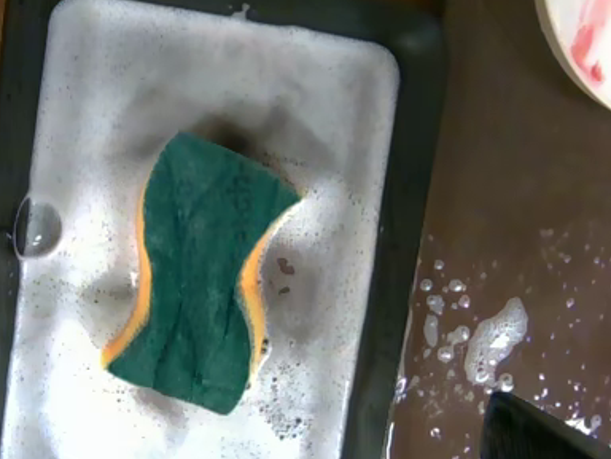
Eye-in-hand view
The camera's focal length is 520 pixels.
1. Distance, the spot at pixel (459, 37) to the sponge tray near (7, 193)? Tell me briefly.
Around 0.237 meters, point to point.
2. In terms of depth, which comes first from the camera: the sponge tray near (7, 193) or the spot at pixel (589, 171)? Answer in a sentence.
Pretty sure it's the sponge tray near (7, 193).
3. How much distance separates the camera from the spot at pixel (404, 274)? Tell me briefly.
Around 0.270 meters.
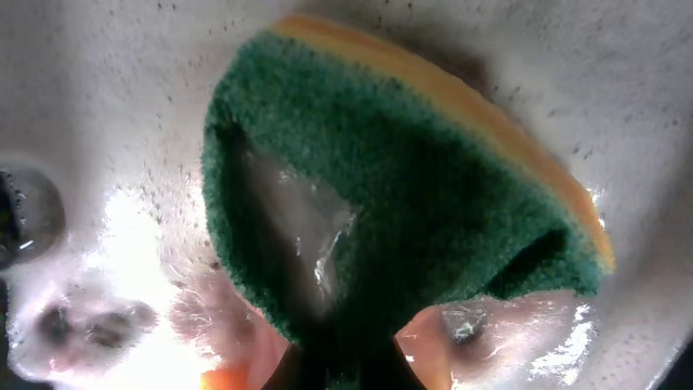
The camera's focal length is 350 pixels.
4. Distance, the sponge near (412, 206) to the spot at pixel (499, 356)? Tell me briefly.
Around 0.063 meters, point to point.
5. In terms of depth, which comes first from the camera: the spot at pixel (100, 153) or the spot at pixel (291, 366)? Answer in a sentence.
Pretty sure it's the spot at pixel (291, 366).
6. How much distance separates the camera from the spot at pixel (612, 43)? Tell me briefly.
Around 0.070 meters.
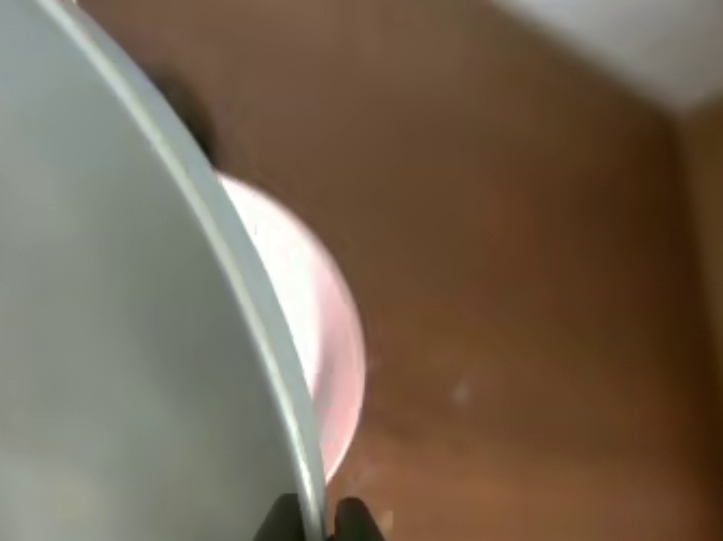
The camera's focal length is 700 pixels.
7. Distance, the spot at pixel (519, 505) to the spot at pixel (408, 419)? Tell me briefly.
Around 0.107 meters, point to point.
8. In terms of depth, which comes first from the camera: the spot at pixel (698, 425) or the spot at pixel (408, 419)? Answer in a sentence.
Pretty sure it's the spot at pixel (408, 419).
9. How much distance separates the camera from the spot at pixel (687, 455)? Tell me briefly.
Around 0.624 meters.
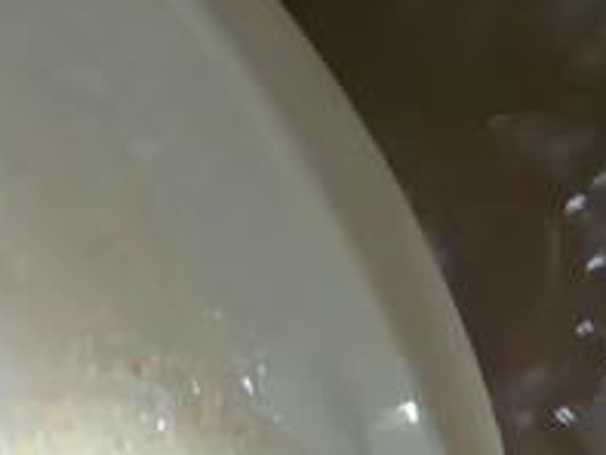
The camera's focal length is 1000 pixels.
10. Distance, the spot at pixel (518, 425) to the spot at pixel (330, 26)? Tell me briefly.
Around 0.072 meters, point to point.
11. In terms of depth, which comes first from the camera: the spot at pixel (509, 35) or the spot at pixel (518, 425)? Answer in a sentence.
Pretty sure it's the spot at pixel (509, 35).
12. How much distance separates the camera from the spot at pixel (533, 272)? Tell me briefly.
Around 0.154 meters.
